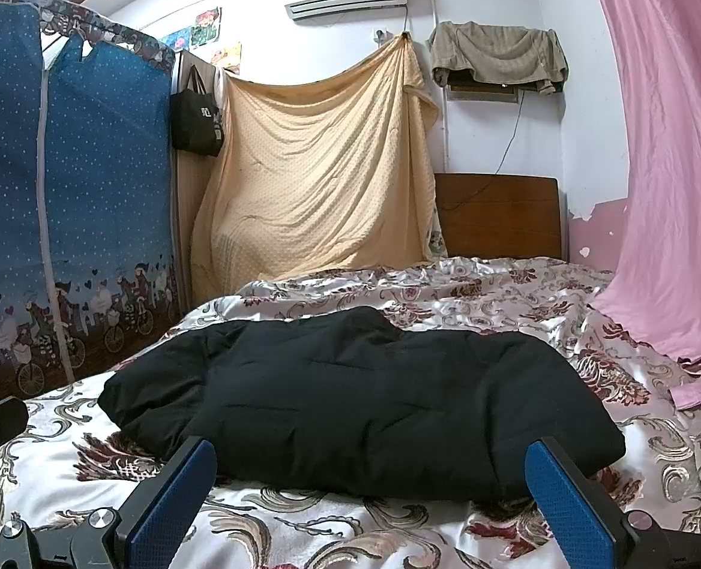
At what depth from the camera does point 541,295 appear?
40.78 inches

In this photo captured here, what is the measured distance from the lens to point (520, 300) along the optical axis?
1.006 metres

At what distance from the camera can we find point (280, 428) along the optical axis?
28.3 centimetres

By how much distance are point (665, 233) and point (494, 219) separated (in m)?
1.199

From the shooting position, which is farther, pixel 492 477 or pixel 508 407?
pixel 508 407

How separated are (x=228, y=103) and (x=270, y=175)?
21.02 inches

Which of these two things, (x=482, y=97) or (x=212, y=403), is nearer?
(x=212, y=403)

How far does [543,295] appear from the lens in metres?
1.033

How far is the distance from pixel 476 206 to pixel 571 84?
935mm

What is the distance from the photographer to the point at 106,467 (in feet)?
0.829

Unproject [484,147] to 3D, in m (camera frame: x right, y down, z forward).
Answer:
(0.747, -0.805, 1.915)

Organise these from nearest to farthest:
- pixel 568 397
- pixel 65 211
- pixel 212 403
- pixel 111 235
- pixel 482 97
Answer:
1. pixel 568 397
2. pixel 212 403
3. pixel 65 211
4. pixel 111 235
5. pixel 482 97

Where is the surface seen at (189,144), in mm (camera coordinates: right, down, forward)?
(-738, -667, 1513)

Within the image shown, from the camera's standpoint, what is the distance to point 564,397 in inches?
10.77

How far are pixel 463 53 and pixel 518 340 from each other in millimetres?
1973

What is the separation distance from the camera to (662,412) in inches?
11.60

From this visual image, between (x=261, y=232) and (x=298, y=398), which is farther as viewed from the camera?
(x=261, y=232)

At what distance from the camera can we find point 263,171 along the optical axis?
5.858 ft

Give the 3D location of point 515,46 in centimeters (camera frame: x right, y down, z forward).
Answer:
(90.5, -140.9, 164.3)

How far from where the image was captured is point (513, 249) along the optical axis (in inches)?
73.71

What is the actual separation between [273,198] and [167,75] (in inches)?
33.05

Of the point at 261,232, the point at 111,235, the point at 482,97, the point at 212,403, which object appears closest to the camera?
the point at 212,403

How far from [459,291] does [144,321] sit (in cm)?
111.4
